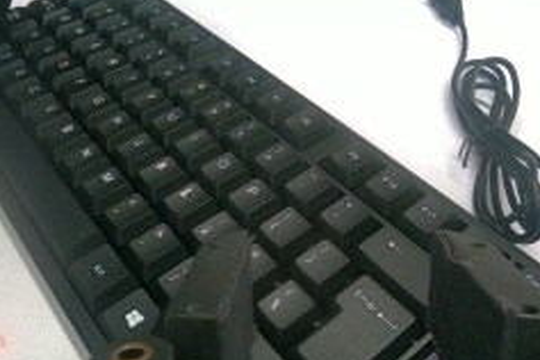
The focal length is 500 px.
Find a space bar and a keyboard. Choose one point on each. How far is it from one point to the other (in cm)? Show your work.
Space bar: pixel (64, 226), depth ~ 17.5 cm
Keyboard: pixel (149, 146), depth ~ 19.7 cm
Difference in the image plane ~ 4.0 cm
Depth difference = 19.7 - 17.5 = 2.2 cm
Distance = sqrt(difference in the image plane**2 + depth difference**2) = sqrt(4.0**2 + 2.2**2) = 4.6 cm
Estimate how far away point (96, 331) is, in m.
0.153
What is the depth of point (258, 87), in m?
0.218
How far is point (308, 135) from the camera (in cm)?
19.8
